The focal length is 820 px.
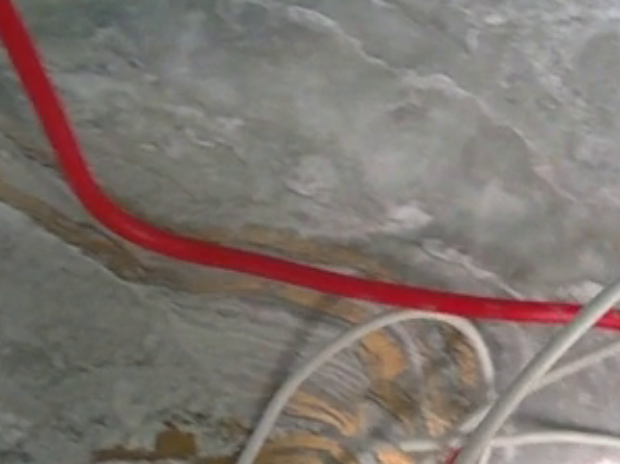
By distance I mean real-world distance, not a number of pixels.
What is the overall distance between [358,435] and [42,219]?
0.052m

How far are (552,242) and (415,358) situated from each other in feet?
0.094

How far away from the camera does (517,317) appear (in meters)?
0.123

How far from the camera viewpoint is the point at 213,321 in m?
0.113

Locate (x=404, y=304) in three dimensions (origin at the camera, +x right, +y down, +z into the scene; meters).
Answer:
(0.014, 0.011, 0.119)

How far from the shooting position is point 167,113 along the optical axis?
0.112 meters

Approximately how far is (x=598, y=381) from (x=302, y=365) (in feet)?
0.161

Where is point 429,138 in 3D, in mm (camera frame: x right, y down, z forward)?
(18, -14, 120)

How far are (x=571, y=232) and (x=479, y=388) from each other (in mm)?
29

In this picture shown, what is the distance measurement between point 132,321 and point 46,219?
0.055 feet

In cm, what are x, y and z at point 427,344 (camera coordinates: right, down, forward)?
(1.8, 1.7, 12.0)

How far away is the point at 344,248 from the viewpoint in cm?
11.7

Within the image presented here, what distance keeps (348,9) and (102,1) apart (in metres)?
0.033

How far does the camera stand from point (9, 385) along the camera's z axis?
0.352 feet

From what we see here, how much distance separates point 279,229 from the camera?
0.115 metres

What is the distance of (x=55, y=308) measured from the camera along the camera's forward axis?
0.109 meters

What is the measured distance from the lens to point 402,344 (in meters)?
0.119

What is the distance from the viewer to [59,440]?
109 mm
